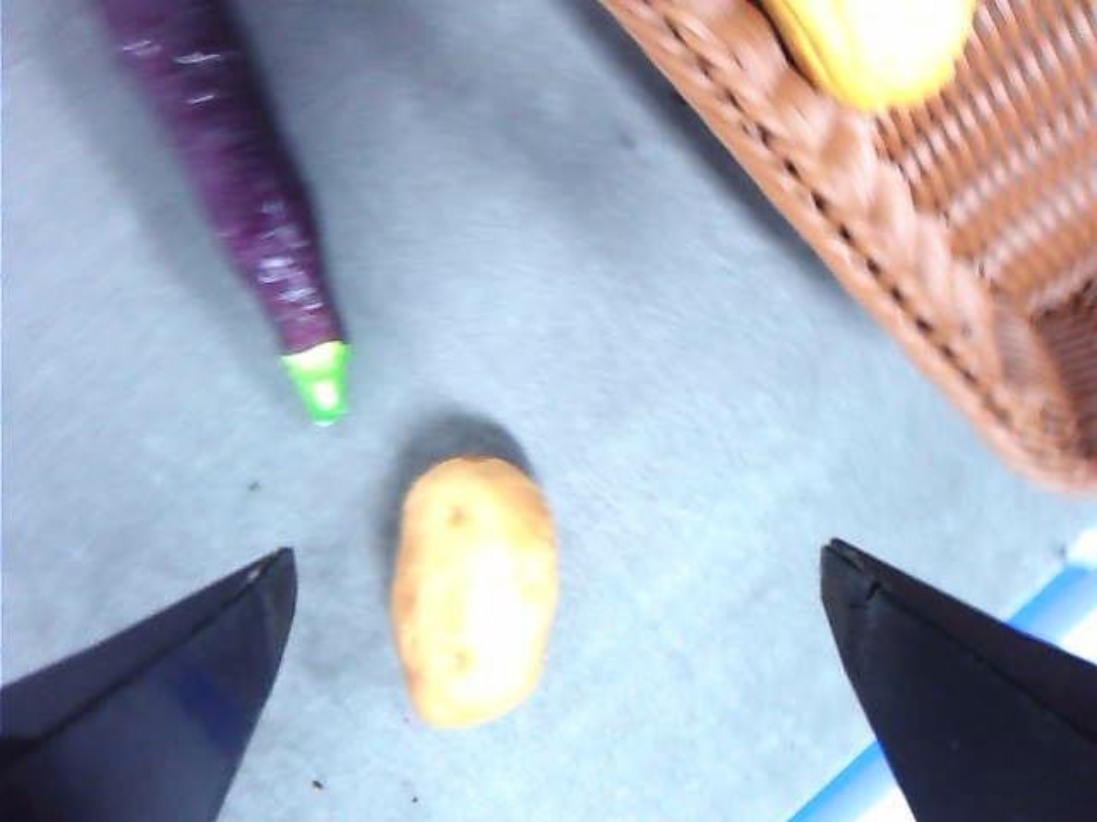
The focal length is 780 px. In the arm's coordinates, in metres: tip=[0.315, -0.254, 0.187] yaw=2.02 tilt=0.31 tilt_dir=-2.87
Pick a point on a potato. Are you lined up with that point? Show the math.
Potato: pixel (477, 577)
Where the gripper would land: (537, 455)
Error right in the image ≈ -0.023 m
Error up in the image ≈ -0.036 m
Image right, in the arm's axes = (cos(yaw), sin(yaw)) = (cos(2.02), sin(2.02)) = (-0.434, 0.901)
Image up, in the arm's axes = (-sin(yaw), cos(yaw)) = (-0.901, -0.434)
Move = error right × image right + error up × image up = -0.023 × (-0.434, 0.901) + (-0.036) × (-0.901, -0.434) = (0.042, -0.005) m
Target = tip + move = (0.315, -0.254) + (0.042, -0.005) = (0.357, -0.259) m
Distance to move = √(0.042² + (-0.005)²) = 0.042 m
Lined up (within 0.02 m)? 0.042 ≥ 0.02, so no
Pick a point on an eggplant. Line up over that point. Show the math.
Eggplant: pixel (184, 50)
Where the gripper would land: (537, 455)
Error right in the image ≈ -0.114 m
Error up in the image ≈ 0.139 m
Image right, in the arm's axes = (cos(yaw), sin(yaw)) = (cos(2.02), sin(2.02)) = (-0.434, 0.901)
Image up, in the arm's axes = (-sin(yaw), cos(yaw)) = (-0.901, -0.434)
Move = error right × image right + error up × image up = -0.114 × (-0.434, 0.901) + 0.139 × (-0.901, -0.434) = (-0.076, -0.163) m
Target = tip + move = (0.315, -0.254) + (-0.076, -0.163) = (0.239, -0.417) m
Distance to move = √((-0.076)² + (-0.163)²) = 0.180 m
Lined up before the move (within 0.02 m)? 0.180 ≥ 0.02, so no
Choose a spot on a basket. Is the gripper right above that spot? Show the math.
Basket: pixel (950, 206)
Where the gripper would land: (537, 455)
Error right in the image ≈ 0.158 m
Error up in the image ≈ 0.095 m
Image right, in the arm's axes = (cos(yaw), sin(yaw)) = (cos(2.02), sin(2.02)) = (-0.434, 0.901)
Image up, in the arm's axes = (-sin(yaw), cos(yaw)) = (-0.901, -0.434)
Move = error right × image right + error up × image up = 0.158 × (-0.434, 0.901) + 0.095 × (-0.901, -0.434) = (-0.154, 0.101) m
Target = tip + move = (0.315, -0.254) + (-0.154, 0.101) = (0.161, -0.153) m
Distance to move = √((-0.154)² + 0.101²) = 0.184 m
Lined up (within 0.02 m)? 0.184 ≥ 0.02, so no
